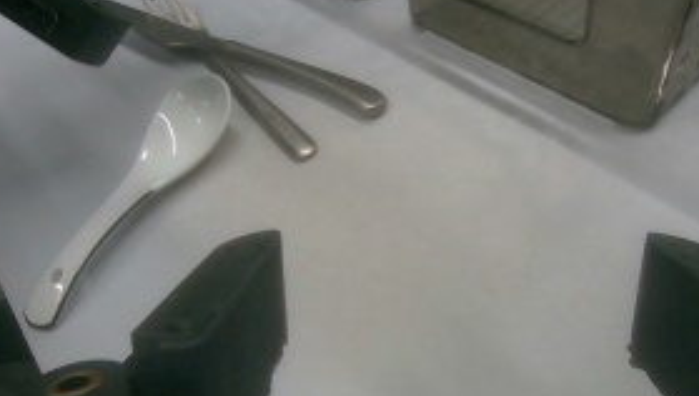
Prompt: Estimate how far from the lens pixel 206,71 is. Report lengths in centimeters. Roughly is fine.
Response: 32 cm

Prompt: Estimate how far from the lens pixel 392,307 is. Report lengths in centimeters. Roughly is fine.
Response: 20 cm

Prompt: Estimate how far from the lens pixel 196,211 is. Report lengths in centimeters. Roughly is fine.
Response: 25 cm

Prompt: Estimate how far from the lens pixel 404,131 is. Report lengths in centimeters. Roughly is fine.
Response: 26 cm

Prompt: Estimate how far from the lens pixel 156,364 is. Report lengths in centimeters. Roughly is fine.
Response: 7 cm

Prompt: Estimate how far from the lens pixel 301,314 is. Report lengths in centimeters. Roughly is fine.
Response: 20 cm

Prompt: What's the camera depth reading for pixel 640,111? Report lengths in centimeters. Roughly is fine.
Response: 22 cm

Prompt: Give me the direct distance from pixel 206,71 to pixel 392,307. Report lengths in centimeters. Roughly is fine.
Response: 19 cm

